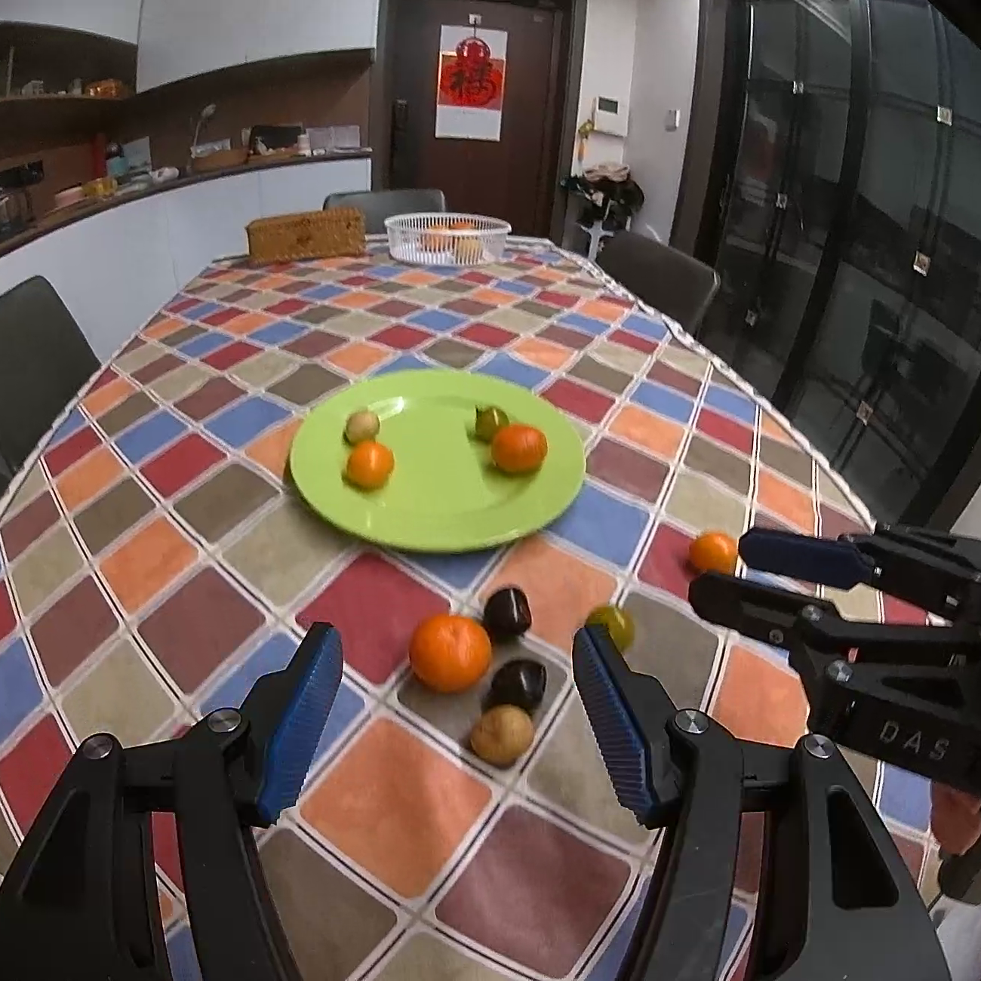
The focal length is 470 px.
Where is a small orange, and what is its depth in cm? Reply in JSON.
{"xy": [714, 553], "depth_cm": 27.2}
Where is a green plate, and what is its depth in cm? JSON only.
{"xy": [448, 514], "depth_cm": 30.9}
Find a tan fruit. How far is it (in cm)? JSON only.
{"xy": [501, 736], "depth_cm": 18.7}
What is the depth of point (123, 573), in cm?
25.8
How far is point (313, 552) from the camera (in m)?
0.285
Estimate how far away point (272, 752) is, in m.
0.070
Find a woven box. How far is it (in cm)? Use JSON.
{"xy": [305, 235], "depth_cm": 80.6}
